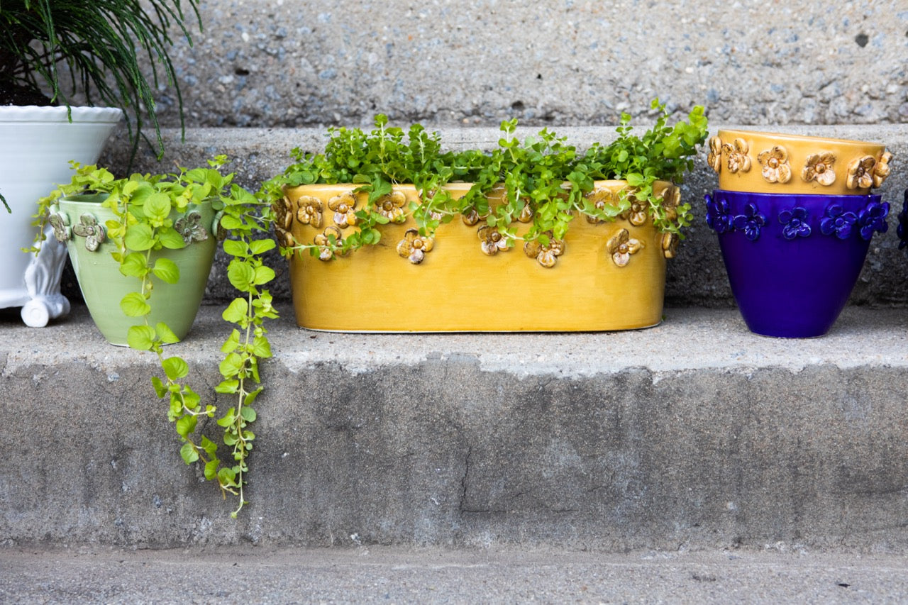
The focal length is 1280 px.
- Report the depth value at the planter rim at pixel (469, 184). Roughly is fine. Tell me briefly.
- Its depth is about 1168mm.
- Find the distance between the yellow oval planter at pixel (473, 271) and the camera. Roughly is fine. Tell me briefly.
- Roughly 1193mm.
- Could you estimate how far the green ceramic planter at pixel (119, 284) is from the camera? Roughly is fine. Tell me briefly.
- Its depth is about 1136mm.
- How far away does the blue ceramic planter at pixel (794, 255) sit from the point where this was shot? Roughly is fine. Tell me briefly.
- Estimated at 1155mm.
- Depth to the potted plant at pixel (482, 230), please. Roughly is fine. Tell me briefly.
- That's 1177mm.
- Determine whether the point at (698, 508) is positioned at a distance of less than 2200mm from the camera.
- yes
